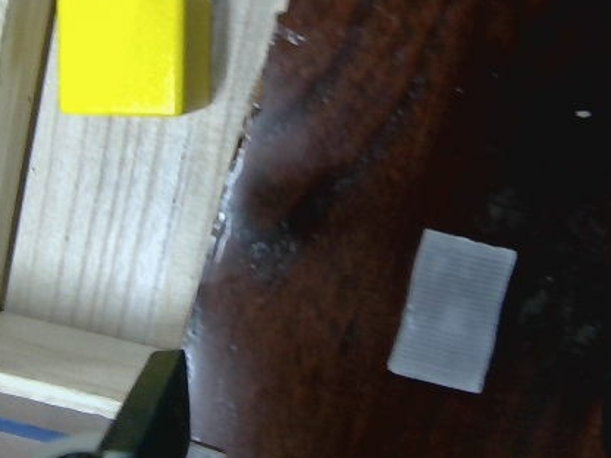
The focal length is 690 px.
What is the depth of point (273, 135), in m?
0.229
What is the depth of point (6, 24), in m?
0.267
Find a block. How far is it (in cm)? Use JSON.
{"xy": [134, 44], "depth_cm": 24.5}
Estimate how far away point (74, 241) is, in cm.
31.6
